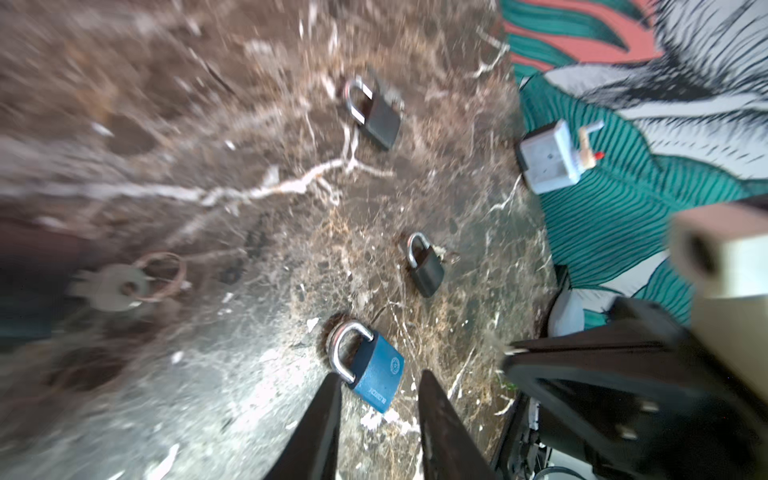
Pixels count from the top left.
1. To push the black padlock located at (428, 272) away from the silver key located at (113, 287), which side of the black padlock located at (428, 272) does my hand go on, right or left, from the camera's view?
Left
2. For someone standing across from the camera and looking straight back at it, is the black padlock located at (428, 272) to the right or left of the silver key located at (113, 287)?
Left
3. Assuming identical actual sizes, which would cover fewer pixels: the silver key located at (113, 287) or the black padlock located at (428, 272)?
The black padlock
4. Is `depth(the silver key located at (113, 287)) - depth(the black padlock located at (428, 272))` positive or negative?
Negative
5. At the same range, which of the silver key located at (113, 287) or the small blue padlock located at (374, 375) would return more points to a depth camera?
The small blue padlock
